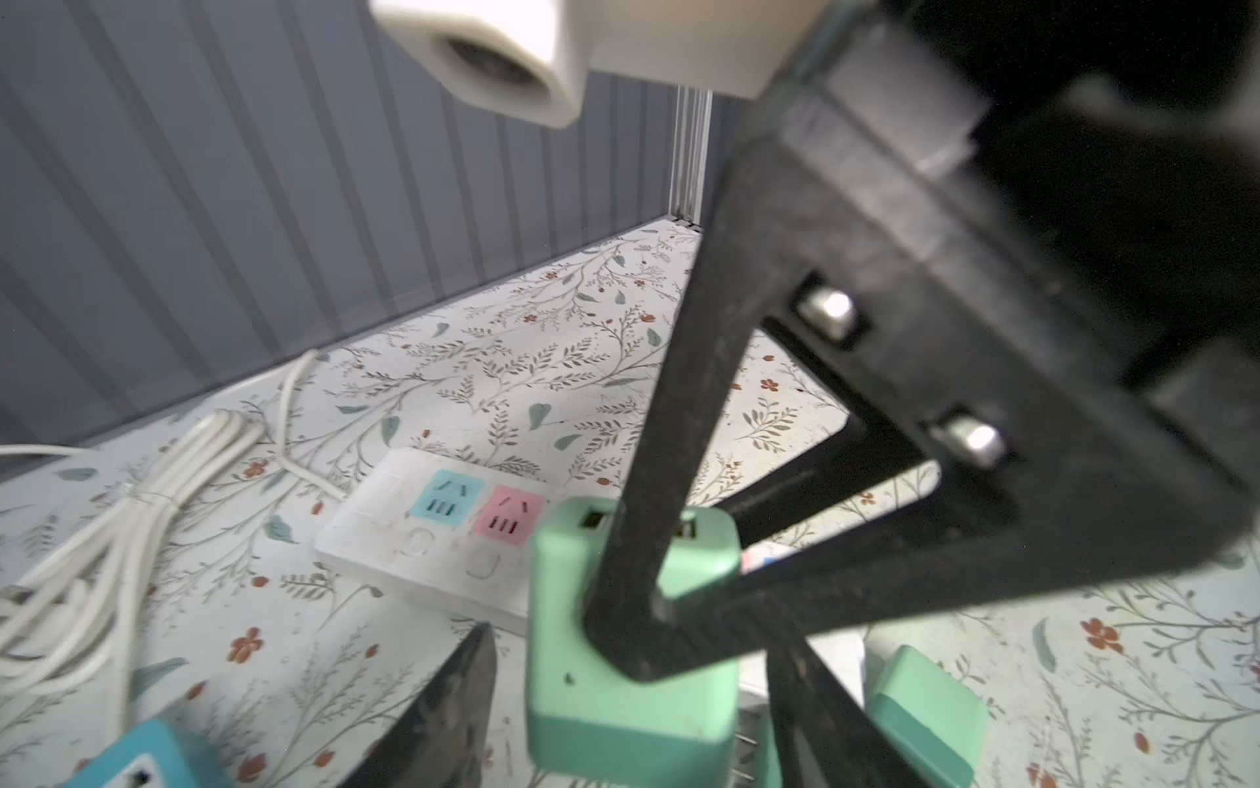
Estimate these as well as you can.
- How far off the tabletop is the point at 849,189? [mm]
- 244 mm
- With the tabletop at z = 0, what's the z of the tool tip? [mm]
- 157 mm
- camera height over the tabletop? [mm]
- 258 mm
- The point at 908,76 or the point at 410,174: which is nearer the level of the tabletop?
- The point at 410,174
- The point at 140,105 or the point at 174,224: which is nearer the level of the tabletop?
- The point at 174,224
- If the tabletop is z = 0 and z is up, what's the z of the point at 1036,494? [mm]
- 219 mm
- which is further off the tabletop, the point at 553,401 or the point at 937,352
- The point at 937,352
